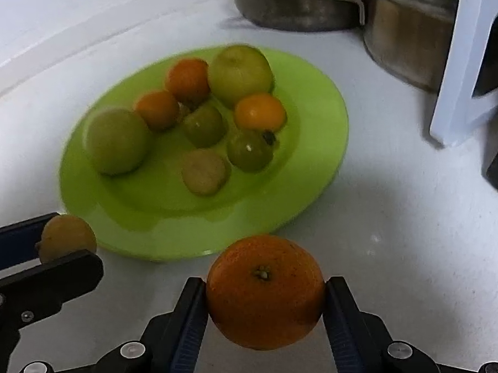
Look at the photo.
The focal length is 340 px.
Can you estimate how far the large round orange at pixel (265, 293) is from the lime-green plate at pixel (142, 214)? Use centimeters.
=> Around 13 cm
open gripper how much for the large round orange at pixel (265, 293)? Use centimeters.
=> Around 4 cm
Camera-wise, the large round orange at pixel (265, 293) or the lime-green plate at pixel (142, 214), which is closer?
=> The large round orange
